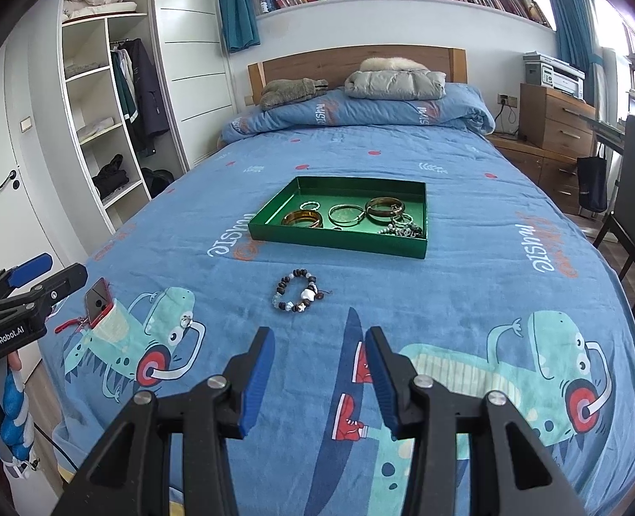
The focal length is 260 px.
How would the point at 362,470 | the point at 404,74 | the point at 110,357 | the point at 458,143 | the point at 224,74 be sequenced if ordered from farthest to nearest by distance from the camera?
the point at 224,74 > the point at 404,74 > the point at 458,143 > the point at 110,357 > the point at 362,470

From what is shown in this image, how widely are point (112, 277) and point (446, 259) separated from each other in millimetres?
691

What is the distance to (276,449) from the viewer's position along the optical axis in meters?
0.192

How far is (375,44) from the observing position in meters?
1.254

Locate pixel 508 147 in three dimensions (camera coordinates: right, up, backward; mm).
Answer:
(1155, 678, -1145)

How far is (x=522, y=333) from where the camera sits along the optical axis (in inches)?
8.93

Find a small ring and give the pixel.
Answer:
(186,320)

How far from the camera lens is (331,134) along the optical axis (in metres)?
1.096

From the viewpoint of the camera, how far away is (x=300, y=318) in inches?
12.14

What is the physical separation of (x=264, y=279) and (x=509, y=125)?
6.521ft

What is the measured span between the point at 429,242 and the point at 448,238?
0.039 meters

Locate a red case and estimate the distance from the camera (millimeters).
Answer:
(99, 303), 398 millimeters

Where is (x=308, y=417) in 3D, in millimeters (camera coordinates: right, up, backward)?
(-9, -153, -215)

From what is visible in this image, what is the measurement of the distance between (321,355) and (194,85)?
1.874 metres

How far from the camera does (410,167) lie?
2.202 feet

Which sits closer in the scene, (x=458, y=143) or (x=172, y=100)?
(x=458, y=143)

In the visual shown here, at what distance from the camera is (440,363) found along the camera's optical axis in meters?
0.233

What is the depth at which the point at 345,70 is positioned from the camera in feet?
4.667

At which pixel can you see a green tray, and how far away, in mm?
(336, 240), 395 mm

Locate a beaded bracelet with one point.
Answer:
(301, 295)

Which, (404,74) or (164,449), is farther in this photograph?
(404,74)
